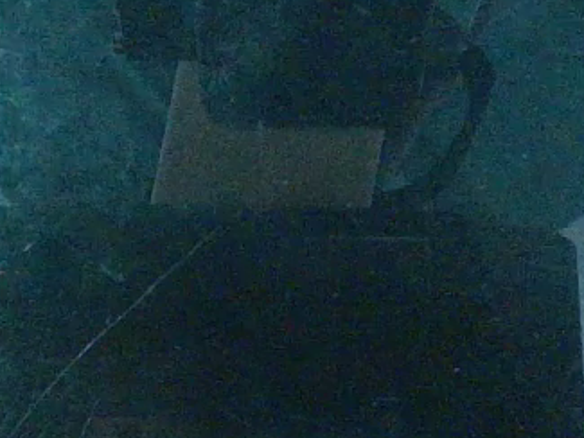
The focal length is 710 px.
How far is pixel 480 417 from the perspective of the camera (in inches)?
3.28

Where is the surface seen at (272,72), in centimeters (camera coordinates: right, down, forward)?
(-0.2, -1.5, 7.3)

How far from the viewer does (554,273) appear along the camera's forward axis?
0.08m

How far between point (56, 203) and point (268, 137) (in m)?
0.02

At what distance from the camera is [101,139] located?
72 mm

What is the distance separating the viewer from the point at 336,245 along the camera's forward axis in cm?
7.8

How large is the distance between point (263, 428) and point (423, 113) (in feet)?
0.13

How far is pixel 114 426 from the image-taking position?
0.260ft

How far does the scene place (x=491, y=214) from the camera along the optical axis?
0.08 meters

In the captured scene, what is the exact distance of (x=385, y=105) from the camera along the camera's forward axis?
7.6 cm

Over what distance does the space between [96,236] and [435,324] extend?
39mm

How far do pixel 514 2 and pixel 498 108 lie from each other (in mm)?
11

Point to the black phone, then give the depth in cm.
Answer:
(270,297), 7.8 cm

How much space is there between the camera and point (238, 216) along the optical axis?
0.08m

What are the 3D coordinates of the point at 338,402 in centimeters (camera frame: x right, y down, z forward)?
(0.5, 2.2, 8.2)
